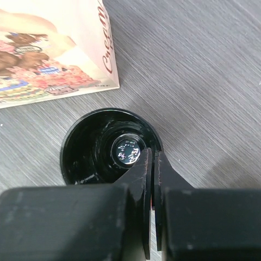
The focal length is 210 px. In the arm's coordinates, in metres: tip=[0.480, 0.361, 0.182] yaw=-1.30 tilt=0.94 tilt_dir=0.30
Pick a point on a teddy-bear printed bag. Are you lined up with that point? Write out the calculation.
Teddy-bear printed bag: pixel (44, 60)
Going straight down, the gripper lands at: (160, 150)
Gap right in the image: about -0.101 m
Gap up in the image: about 0.083 m
Image right, in the arm's axes = (cos(yaw), sin(yaw)) = (cos(-1.30), sin(-1.30)) = (0.267, -0.964)
Image up, in the arm's axes = (-sin(yaw), cos(yaw)) = (0.964, 0.267)
Move = gap right * image right + gap up * image up = -0.101 * (0.267, -0.964) + 0.083 * (0.964, 0.267) = (0.053, 0.120) m
New position = tip + move = (0.480, 0.361) + (0.053, 0.120) = (0.533, 0.481) m
Length of the move = sqrt(0.053^2 + 0.120^2) = 0.131 m
Lined up (within 0.02 m)? 0.131 >= 0.02, so no
